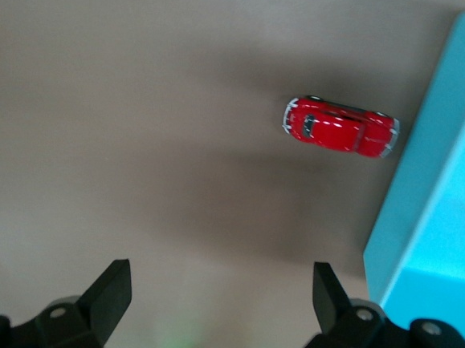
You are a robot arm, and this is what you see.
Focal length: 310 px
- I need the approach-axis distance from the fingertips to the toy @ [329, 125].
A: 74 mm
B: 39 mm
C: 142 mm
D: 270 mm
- C
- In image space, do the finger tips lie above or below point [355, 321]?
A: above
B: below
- A
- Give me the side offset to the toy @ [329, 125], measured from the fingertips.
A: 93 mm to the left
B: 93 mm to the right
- B
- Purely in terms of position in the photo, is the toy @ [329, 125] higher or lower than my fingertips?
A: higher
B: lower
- A
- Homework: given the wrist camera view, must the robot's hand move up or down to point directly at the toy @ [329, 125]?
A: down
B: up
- B
